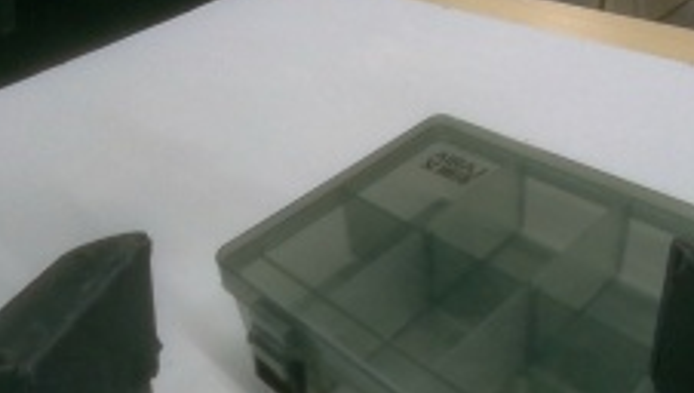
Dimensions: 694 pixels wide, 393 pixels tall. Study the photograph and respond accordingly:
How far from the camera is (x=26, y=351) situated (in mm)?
63

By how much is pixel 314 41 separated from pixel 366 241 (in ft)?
0.953

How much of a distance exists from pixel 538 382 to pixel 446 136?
0.124 metres

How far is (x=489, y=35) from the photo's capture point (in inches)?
19.39

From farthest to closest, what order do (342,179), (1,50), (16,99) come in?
(1,50) → (16,99) → (342,179)

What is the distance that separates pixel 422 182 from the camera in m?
0.278

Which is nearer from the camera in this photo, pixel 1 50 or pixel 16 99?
pixel 16 99

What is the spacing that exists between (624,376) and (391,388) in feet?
0.252

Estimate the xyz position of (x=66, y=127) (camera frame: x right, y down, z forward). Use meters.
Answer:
(-0.190, -0.046, 0.451)

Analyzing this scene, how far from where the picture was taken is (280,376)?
0.234 metres

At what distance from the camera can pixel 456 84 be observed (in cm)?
43.8

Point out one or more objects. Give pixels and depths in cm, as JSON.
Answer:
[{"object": "box", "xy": [523, 317], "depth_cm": 22.6}]

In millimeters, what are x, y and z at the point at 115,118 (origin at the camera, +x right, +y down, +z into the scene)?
(-158, -53, 455)

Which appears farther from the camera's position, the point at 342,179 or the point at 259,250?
the point at 342,179

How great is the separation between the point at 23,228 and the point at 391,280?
0.223 m

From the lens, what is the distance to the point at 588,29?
53.6cm

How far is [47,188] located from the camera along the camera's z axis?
39.2cm

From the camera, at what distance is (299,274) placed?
0.244m
